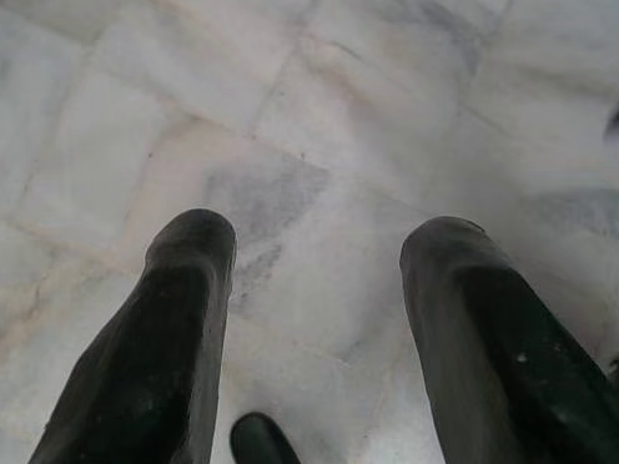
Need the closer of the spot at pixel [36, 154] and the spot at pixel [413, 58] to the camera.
I'd say the spot at pixel [36, 154].
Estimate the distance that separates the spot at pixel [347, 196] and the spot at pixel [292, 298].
16.7 centimetres or so.
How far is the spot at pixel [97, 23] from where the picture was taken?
Looks like 73.0 centimetres.
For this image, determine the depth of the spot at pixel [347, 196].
Roughly 72.8 centimetres.
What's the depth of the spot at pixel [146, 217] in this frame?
About 68.1 centimetres from the camera.
